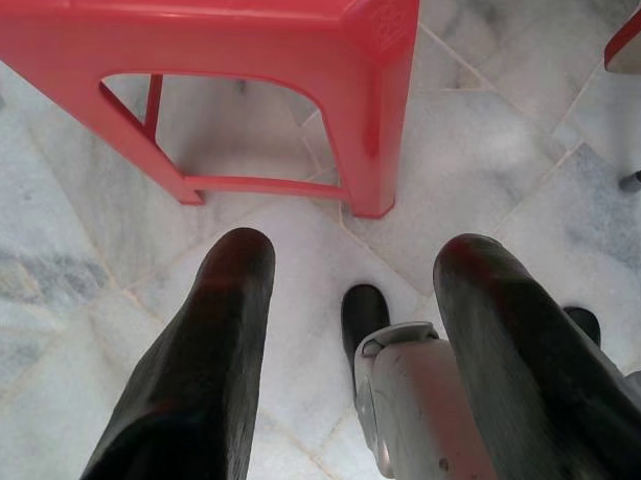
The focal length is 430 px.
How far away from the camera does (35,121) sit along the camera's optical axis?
687 millimetres

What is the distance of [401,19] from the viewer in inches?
8.66

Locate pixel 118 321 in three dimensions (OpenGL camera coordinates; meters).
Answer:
(-0.311, -0.126, -0.660)

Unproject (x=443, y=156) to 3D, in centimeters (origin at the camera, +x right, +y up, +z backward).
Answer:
(18.7, 12.7, -64.6)

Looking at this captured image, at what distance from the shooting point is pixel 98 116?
1.190 feet

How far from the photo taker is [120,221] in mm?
667

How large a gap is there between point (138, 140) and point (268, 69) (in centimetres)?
22.4

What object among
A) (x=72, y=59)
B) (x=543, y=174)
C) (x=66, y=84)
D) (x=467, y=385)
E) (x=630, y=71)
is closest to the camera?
(x=467, y=385)

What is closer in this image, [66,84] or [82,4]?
[82,4]

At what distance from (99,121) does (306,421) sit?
0.488 metres

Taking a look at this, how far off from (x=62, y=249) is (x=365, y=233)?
1.558 feet

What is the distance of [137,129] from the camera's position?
0.396 meters

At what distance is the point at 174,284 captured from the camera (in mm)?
657

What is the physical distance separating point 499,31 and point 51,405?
903 millimetres

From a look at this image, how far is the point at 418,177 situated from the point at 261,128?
0.251 metres

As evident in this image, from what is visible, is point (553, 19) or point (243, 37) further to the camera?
point (553, 19)

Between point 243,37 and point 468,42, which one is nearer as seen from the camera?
point 243,37

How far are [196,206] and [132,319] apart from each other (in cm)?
20.0

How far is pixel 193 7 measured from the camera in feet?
0.683

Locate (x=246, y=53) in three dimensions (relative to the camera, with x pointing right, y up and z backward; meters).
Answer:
(-0.040, 0.101, -0.232)

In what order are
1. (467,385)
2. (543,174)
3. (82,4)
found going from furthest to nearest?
1. (543,174)
2. (82,4)
3. (467,385)

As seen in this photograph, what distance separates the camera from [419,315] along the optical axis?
63.3 cm

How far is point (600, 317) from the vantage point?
61.9cm
